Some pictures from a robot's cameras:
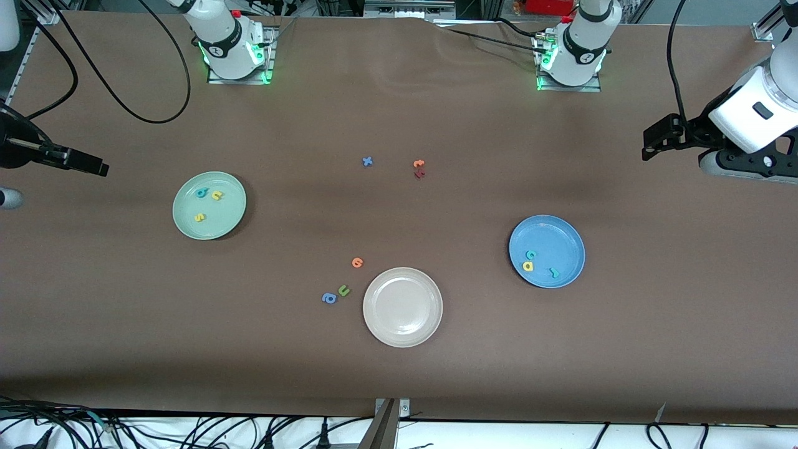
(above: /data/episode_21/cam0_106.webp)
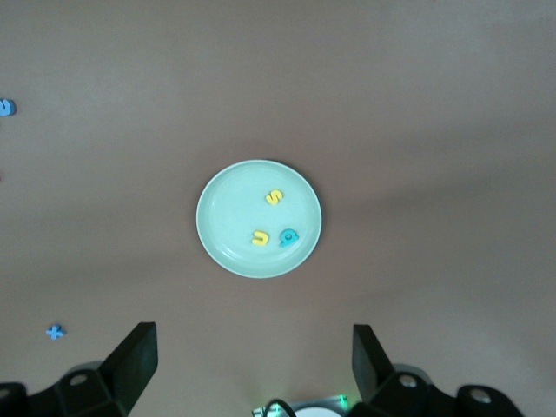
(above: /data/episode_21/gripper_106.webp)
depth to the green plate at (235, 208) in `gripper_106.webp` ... 21.5 inches
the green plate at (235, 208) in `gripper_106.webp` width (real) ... 7.8 inches
